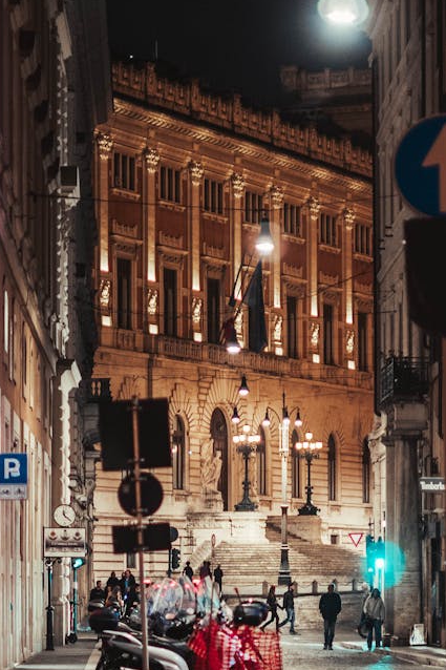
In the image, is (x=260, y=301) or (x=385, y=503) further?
(x=260, y=301)

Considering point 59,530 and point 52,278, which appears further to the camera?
point 52,278

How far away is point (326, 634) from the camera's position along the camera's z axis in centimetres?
5122

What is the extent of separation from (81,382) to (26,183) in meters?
31.8

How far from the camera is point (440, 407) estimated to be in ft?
165

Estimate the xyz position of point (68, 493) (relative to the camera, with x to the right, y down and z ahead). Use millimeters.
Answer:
(-4073, 4171, 59757)

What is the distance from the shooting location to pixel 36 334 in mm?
46462

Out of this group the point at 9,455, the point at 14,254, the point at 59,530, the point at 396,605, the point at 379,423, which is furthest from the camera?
the point at 379,423

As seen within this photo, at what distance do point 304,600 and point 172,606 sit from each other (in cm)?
4643

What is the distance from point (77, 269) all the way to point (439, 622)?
23.7 meters

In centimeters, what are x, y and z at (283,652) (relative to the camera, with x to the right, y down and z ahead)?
(130, 679, 4827)

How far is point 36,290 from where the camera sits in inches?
1801

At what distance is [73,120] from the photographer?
6989 centimetres

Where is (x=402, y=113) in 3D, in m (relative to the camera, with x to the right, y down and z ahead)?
(4.80, -5.90, 60.44)

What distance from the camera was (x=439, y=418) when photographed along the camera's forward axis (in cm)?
5111

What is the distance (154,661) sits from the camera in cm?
2672

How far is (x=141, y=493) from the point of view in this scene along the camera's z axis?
20.0 metres

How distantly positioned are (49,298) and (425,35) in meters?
11.2

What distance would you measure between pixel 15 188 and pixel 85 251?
4123cm

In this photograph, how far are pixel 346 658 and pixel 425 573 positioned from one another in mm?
8392

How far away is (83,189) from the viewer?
72.8 meters

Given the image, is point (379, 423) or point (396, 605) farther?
point (379, 423)

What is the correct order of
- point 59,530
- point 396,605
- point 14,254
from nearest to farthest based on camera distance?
point 14,254 → point 59,530 → point 396,605
